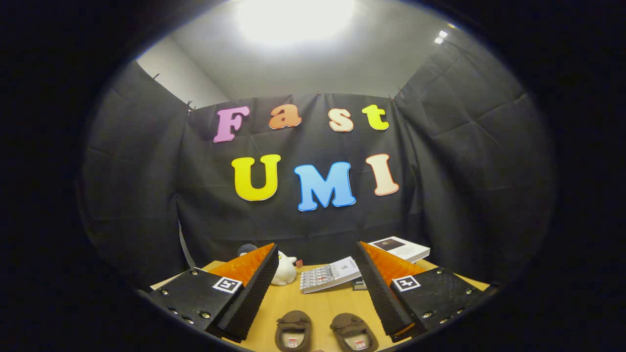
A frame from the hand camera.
Question: How much distance separates the camera from the small white plush toy @ (284, 270)?
Answer: The depth is 21.6 in.

Question: Taking depth into account, what's the distance between the white box @ (400, 248) and the small white plush toy @ (284, 270)?
Answer: About 18.5 in apart.

Question: is the spot at (338, 156) nearer to camera compared to the white box @ (400, 248)
Write 1 for yes and 0 for no.
Answer: 0

Question: Is the spot at (208, 196) less than 81 in from the camera? Write 1 for yes and 0 for no.
Answer: 1

Question: Could you estimate how far the spot at (317, 238) is from the camera?
Answer: About 35.3 in.

